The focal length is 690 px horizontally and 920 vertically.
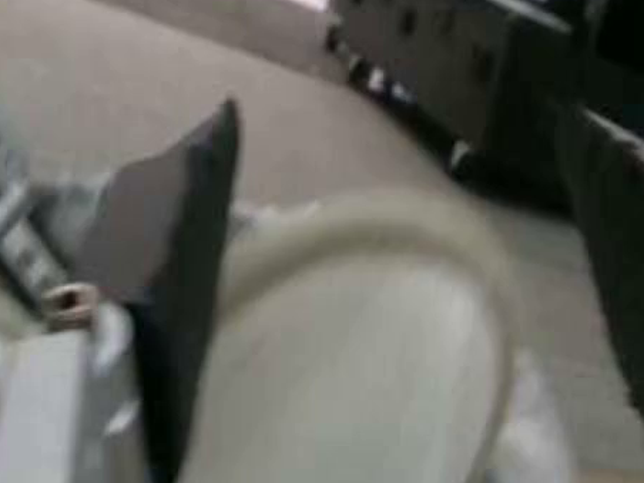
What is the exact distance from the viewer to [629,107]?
2173mm

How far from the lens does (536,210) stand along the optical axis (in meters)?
2.038

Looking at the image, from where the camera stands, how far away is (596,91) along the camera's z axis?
6.949 feet

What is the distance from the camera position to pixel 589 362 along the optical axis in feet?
4.101

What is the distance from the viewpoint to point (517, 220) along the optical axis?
6.162 ft
